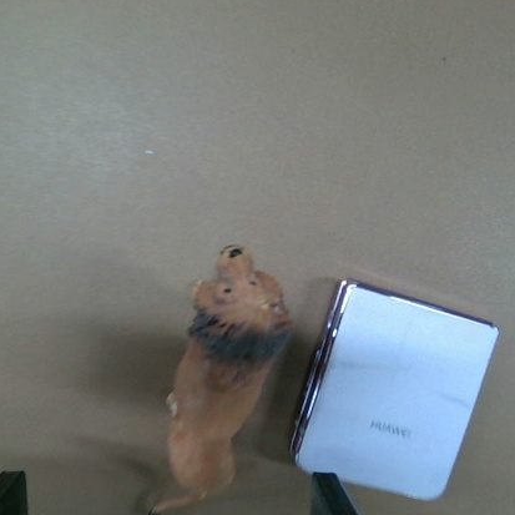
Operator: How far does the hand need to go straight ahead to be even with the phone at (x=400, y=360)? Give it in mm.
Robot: 46 millimetres.
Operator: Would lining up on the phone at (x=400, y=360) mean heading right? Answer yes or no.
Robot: Yes.
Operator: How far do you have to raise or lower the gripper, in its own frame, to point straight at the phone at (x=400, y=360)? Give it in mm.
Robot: 33 millimetres up.
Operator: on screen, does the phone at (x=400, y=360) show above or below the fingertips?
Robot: Above.
